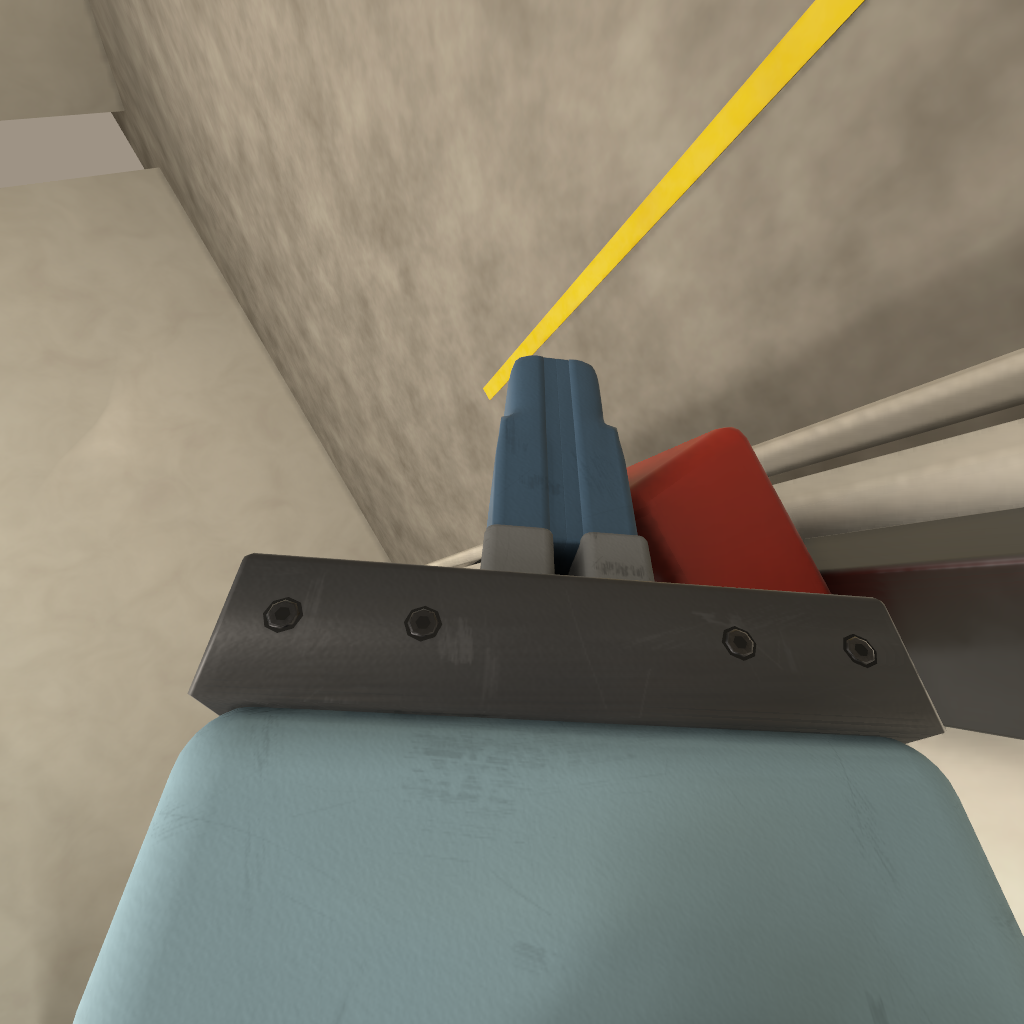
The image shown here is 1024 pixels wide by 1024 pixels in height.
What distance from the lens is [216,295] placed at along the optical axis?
4.24 meters

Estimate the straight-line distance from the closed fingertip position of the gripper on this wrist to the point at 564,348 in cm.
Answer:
129.9

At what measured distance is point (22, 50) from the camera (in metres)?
3.55

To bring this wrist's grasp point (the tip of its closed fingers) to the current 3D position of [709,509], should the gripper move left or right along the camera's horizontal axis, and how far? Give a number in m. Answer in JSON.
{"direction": "right", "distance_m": 0.041}

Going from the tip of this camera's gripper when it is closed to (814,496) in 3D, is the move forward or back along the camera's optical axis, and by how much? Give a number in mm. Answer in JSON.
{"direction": "forward", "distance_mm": 39}

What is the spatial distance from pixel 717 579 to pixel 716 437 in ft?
0.13

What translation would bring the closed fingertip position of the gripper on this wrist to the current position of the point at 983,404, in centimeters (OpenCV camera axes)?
(13.5, -0.7, 1.9)

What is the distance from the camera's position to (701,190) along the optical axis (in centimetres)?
87.7

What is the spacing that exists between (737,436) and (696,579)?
0.04 m

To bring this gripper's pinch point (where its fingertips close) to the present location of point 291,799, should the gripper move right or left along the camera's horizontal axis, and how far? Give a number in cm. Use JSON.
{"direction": "left", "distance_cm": 3.1}

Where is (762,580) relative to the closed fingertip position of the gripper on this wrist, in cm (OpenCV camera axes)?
(5.5, 4.3, -0.6)

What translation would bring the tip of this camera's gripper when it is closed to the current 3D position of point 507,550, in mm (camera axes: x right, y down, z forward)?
(-9, 31, -51)

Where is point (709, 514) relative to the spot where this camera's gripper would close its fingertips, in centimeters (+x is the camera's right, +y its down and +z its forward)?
(4.0, 2.6, -1.0)

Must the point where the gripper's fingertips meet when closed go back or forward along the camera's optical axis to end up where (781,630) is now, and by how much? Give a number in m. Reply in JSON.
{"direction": "back", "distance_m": 0.060}

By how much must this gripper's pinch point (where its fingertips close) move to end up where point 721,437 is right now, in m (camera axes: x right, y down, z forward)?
(0.048, 0.005, 0.000)

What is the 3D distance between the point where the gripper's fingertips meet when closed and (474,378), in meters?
1.74

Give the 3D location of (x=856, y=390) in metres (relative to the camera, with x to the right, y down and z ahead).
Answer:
(0.595, -0.210, 0.834)

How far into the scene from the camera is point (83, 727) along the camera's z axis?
3.35 meters

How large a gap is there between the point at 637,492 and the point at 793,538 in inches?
1.99

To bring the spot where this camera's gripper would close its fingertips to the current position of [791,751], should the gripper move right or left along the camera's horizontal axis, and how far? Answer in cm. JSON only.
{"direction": "right", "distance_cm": 2.6}
